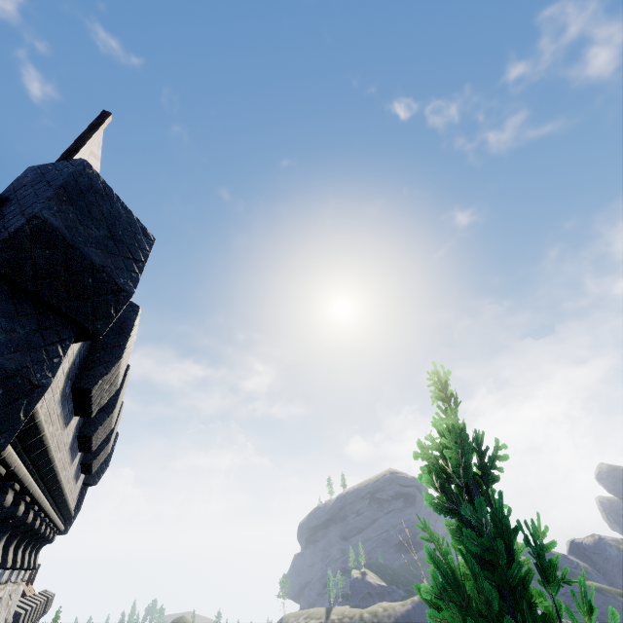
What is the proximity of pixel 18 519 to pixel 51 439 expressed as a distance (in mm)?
1948

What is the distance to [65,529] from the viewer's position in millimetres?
9500

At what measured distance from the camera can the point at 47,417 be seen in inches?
158

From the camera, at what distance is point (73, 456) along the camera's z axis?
6.85m

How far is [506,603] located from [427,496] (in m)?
0.65

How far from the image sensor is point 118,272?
3971 mm

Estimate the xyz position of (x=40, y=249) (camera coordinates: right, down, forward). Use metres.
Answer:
(-2.77, -0.63, 3.18)

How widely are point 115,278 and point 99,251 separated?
36cm

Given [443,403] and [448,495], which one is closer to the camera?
[448,495]

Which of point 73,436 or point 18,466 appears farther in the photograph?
point 73,436

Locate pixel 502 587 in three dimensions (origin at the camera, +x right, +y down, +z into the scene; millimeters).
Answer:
(1154, 1665, 1880)

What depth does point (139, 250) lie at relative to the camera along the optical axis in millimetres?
4438

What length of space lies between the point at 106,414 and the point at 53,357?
452 cm

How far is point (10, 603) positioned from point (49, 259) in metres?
9.52

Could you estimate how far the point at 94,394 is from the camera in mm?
5188

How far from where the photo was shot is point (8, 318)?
297 centimetres

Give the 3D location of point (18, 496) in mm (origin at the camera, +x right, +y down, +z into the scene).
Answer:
(-4303, 2728, 4582)

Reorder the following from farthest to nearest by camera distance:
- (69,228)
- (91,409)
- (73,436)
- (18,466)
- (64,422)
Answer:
1. (73,436)
2. (91,409)
3. (64,422)
4. (18,466)
5. (69,228)

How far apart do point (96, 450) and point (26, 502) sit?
13.7 feet

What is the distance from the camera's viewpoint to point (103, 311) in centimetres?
381

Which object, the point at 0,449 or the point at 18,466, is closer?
the point at 0,449

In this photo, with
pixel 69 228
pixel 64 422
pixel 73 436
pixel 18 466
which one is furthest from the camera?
pixel 73 436

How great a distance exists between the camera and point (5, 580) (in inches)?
250
